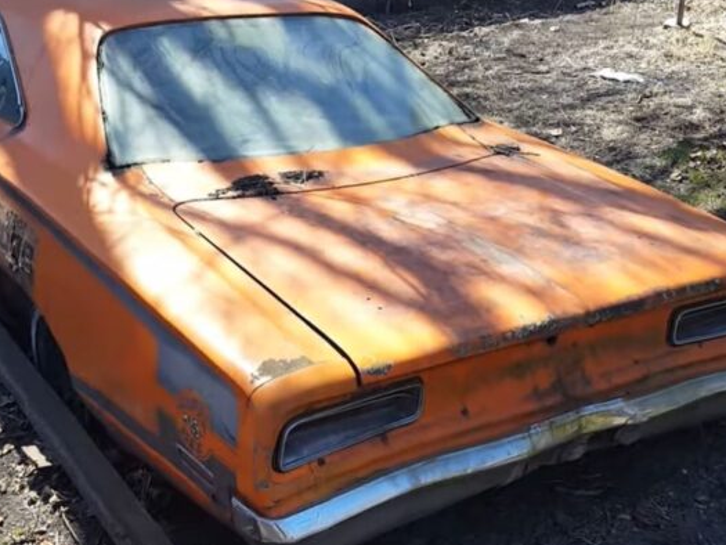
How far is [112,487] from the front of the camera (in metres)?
2.91

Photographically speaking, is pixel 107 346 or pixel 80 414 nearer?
pixel 107 346

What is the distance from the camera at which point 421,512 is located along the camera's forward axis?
2.61 m

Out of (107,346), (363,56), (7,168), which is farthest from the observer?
(363,56)

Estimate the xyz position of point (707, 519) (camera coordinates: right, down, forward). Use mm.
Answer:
(1029, 740, 3161)

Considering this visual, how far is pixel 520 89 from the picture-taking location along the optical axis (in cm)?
759

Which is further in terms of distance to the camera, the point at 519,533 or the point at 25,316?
the point at 25,316

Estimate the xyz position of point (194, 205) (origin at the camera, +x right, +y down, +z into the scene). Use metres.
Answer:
(-0.51, -0.20, 3.05)

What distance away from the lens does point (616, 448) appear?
11.3 feet

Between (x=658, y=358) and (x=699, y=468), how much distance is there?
2.12 ft

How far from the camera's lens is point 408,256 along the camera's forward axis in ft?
9.41

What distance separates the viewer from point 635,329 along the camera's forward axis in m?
2.87

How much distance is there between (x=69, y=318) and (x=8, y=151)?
2.64ft

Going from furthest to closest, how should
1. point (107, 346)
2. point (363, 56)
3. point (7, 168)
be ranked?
point (363, 56), point (7, 168), point (107, 346)

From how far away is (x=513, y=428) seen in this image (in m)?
2.70

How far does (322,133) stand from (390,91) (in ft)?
1.49

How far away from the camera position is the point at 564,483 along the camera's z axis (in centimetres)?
331

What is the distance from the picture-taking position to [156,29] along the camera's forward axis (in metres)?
3.62

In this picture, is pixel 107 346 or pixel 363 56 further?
pixel 363 56

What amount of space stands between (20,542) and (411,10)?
323 inches

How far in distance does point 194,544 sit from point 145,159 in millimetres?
1201

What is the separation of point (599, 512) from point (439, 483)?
84 cm

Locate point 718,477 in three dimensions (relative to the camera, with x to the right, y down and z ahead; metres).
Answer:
(1.13, 0.65, 3.36)
